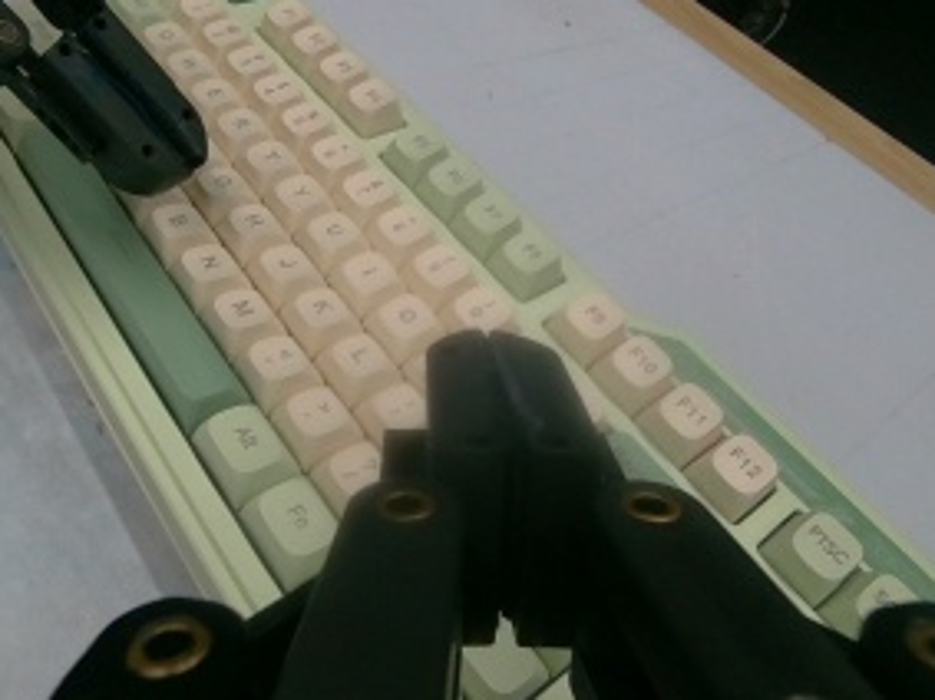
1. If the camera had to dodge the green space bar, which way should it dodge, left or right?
right
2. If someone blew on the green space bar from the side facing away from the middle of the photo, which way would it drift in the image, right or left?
right
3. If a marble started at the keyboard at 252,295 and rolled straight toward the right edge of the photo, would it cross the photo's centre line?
yes
